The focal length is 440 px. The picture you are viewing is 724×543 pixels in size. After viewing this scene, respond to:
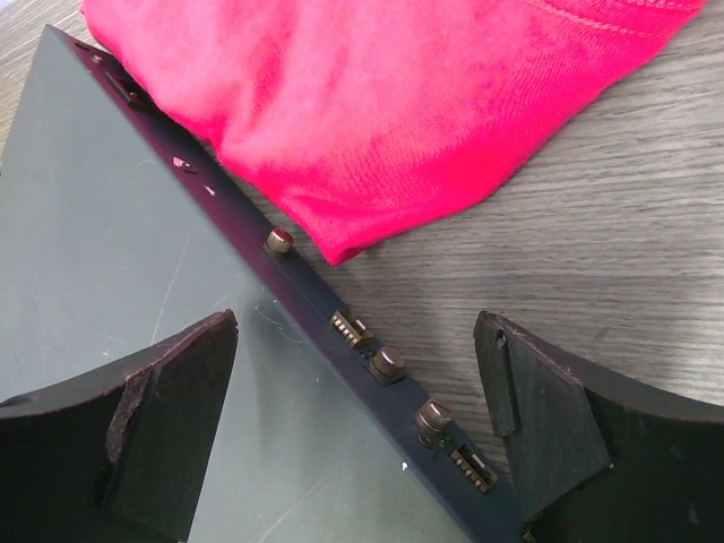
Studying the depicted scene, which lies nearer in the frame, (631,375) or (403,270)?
(631,375)

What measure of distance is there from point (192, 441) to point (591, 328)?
0.123 m

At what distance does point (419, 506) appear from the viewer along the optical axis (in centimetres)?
12.5

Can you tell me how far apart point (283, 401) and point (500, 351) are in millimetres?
75

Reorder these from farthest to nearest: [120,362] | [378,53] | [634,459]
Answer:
[378,53] → [120,362] → [634,459]

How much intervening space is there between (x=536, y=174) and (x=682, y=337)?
0.067m

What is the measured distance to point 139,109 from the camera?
224 mm

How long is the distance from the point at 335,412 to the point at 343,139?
0.100m

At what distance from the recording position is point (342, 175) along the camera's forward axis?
0.172 metres

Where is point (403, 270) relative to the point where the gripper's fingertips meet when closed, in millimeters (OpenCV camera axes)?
(19, -18, 28)

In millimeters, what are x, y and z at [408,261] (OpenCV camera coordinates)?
(18, -4, 176)

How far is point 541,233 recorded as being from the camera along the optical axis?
151mm

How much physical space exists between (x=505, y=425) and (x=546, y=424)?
0.028 m

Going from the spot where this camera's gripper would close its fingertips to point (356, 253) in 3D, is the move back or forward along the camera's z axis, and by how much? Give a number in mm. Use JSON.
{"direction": "forward", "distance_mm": 24}

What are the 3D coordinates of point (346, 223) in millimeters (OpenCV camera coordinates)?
(-6, -18, 167)

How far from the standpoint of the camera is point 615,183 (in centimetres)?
13.9

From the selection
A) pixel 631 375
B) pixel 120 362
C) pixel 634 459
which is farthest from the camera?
pixel 631 375

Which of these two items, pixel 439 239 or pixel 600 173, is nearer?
pixel 600 173

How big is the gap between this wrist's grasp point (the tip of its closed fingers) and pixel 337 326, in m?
0.016

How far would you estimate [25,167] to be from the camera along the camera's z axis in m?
0.258

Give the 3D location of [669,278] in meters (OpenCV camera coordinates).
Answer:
(0.092, 0.002, 0.131)

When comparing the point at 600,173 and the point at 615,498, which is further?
the point at 600,173

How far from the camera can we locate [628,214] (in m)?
0.137

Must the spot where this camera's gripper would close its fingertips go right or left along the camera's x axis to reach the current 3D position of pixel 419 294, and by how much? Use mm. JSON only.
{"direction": "right", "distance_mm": 24}

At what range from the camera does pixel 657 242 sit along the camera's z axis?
0.437 ft

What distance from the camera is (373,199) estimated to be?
17.0 cm

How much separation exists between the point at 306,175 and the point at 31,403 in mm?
128
